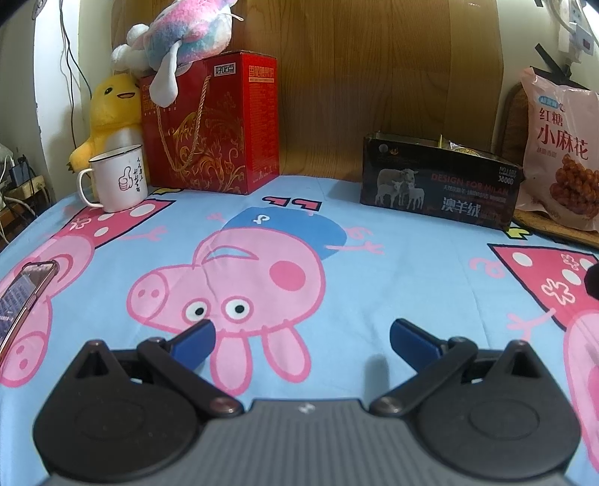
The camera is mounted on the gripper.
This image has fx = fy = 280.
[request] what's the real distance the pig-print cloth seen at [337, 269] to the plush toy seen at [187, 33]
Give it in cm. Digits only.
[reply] 35.3
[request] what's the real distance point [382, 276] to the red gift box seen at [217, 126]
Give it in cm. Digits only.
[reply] 28.6
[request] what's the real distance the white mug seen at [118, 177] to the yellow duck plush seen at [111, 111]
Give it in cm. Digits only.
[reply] 12.7
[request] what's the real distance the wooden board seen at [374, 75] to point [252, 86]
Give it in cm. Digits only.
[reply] 18.6
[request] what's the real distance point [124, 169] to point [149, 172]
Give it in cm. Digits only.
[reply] 9.9
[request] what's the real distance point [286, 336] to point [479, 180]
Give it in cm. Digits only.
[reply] 27.7
